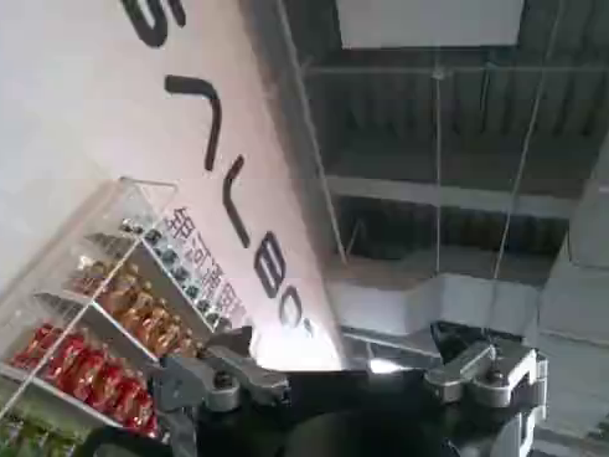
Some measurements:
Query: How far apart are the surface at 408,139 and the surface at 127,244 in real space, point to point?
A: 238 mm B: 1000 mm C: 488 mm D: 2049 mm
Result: D
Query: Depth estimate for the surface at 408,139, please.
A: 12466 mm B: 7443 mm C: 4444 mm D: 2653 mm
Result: D
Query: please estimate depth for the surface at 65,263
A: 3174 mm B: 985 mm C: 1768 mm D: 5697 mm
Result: B
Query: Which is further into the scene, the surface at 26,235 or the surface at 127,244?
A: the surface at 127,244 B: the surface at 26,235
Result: A
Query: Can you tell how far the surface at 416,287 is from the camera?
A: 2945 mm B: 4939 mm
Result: A
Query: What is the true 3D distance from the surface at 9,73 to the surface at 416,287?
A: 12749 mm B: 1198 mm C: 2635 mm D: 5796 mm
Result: C
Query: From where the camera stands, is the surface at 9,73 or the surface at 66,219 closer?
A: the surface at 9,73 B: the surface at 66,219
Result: A
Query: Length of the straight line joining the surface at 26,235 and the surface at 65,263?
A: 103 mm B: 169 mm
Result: A
